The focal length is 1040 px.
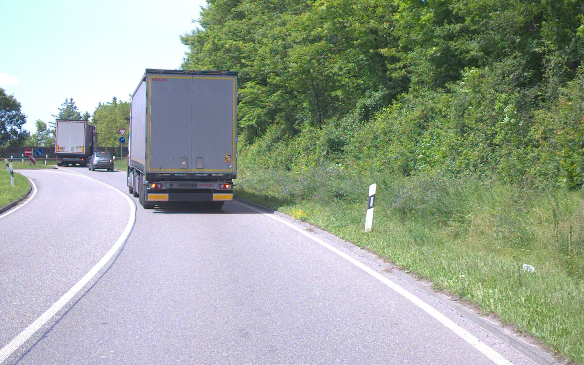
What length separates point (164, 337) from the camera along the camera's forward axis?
8.97 meters

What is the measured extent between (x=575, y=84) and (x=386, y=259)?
759cm

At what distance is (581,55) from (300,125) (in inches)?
1266

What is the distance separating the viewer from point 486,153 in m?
23.7

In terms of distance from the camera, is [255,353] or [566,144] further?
[566,144]

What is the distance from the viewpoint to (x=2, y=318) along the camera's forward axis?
32.9ft

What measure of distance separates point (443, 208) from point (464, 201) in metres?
1.03

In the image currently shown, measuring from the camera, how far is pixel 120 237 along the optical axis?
19.9m

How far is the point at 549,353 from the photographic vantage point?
7.92 metres

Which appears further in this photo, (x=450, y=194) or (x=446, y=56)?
(x=446, y=56)

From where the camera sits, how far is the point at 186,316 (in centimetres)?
1023

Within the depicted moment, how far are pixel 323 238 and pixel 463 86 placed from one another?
8.49 m

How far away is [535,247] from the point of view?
15.8 metres

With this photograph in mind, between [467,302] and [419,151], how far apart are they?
1975 cm

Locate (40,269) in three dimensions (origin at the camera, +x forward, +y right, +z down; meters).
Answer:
(14.55, -3.49, 1.25)

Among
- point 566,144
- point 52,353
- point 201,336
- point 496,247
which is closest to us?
point 52,353

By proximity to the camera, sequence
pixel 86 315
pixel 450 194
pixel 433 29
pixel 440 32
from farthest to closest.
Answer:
pixel 433 29 → pixel 440 32 → pixel 450 194 → pixel 86 315

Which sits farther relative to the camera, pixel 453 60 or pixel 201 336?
pixel 453 60

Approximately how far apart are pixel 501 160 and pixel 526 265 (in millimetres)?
9422

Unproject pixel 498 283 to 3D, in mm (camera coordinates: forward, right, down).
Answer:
(11211, 2246, 1124)

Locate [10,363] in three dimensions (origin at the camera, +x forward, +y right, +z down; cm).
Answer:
(786, -210, 139)

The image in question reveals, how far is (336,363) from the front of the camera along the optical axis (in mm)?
7872

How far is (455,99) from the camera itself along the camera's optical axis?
1079 inches
